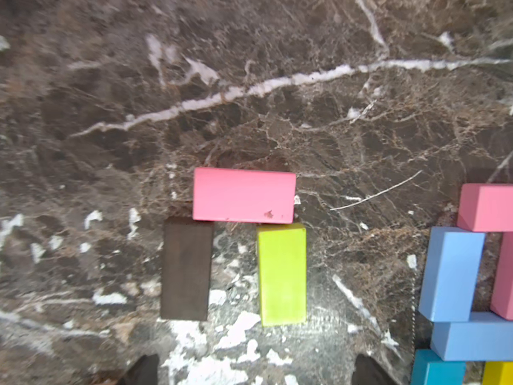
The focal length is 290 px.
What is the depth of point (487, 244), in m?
0.208
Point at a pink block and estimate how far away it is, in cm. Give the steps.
Location: (235, 195)
Edge pixels: (194, 193), (294, 199)
Apparent size = √((294 − 194)² + (199 − 193)²) = 100 px
Real size ≈ 6.0 cm
Depth = focal length × real size / apparent size = 290 × 6.0 / 100 = 17.4 cm
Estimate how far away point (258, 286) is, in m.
0.196
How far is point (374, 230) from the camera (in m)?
0.198
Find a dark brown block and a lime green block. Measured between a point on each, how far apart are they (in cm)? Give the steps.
Dark brown block: at (186, 234), depth ≈ 17.1 cm
Lime green block: at (283, 239), depth ≈ 17.7 cm
Offset in the image plane ≈ 5.8 cm
Depth offset = 17.7 − 17.1 = 0.6 cm
Straight-line distance = √(offset in the image plane² + depth offset²) = √(5.8² + 0.6²) = 5.8 cm
